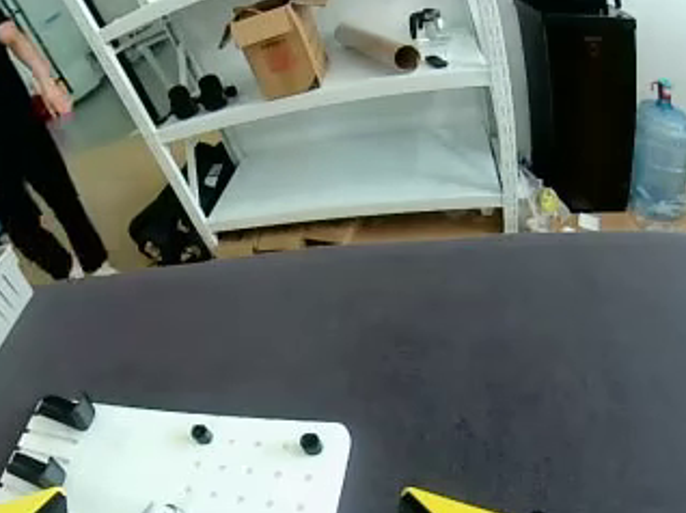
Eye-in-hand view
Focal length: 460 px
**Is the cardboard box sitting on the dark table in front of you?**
No, it's on the shelf.

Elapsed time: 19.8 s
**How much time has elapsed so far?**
19.8 seconds have elapsed.

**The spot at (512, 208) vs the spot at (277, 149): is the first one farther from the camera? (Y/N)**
N.

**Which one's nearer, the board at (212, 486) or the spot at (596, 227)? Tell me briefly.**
Going with the board at (212, 486).

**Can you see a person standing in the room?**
Yes, someone in dark clothes is partly visible on the left.

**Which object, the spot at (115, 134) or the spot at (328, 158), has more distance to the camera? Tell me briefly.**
Farther: the spot at (115, 134)

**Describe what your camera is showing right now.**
A dark tabletop holds a white board with black pegs and holes, and behind it are a white shelf unit with a cardboard box and tube, a partly visible person on the left, and a large blue water bottle on the right.

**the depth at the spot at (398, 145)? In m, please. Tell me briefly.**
1.79 metres from the camera.

